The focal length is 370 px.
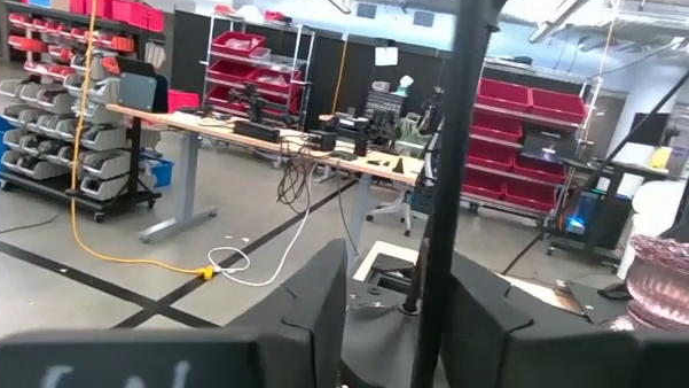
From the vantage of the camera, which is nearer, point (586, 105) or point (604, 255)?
point (604, 255)

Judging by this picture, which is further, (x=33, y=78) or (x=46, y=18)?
(x=33, y=78)

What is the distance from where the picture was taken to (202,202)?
10.264ft

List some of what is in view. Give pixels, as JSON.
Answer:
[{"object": "pink glass cup", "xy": [671, 272]}]

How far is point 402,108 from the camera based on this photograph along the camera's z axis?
4.441 meters

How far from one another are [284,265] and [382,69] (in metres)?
3.005

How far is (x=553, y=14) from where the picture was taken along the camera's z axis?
12.885 feet

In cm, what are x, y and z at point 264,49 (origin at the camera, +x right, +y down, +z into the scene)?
(-101.3, -182.3, 470.9)

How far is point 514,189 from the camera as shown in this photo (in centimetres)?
409.6

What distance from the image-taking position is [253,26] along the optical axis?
4752mm

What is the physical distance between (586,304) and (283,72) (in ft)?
14.709

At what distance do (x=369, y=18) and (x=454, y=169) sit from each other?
16.362ft

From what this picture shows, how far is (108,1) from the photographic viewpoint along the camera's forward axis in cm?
213.5

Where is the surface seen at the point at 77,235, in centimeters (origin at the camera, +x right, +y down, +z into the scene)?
(-158.6, 24.9, 221.9)

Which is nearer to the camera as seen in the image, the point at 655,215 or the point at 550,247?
the point at 655,215

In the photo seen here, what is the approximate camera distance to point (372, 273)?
1.814 feet

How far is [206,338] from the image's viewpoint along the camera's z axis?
0.036 meters

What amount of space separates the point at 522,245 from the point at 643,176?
1.183m
